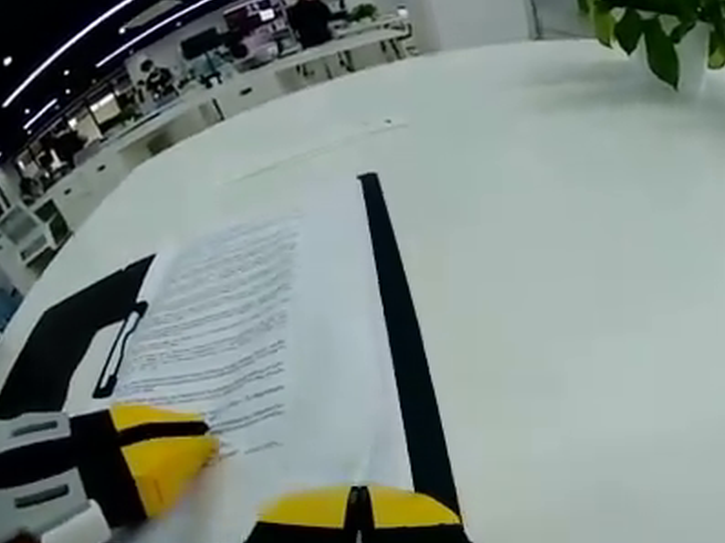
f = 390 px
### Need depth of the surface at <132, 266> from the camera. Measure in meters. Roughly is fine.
0.39 m.

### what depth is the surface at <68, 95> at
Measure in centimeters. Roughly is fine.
413 cm.

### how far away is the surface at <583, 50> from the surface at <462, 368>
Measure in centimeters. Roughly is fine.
94 cm.

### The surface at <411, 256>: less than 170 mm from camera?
No.

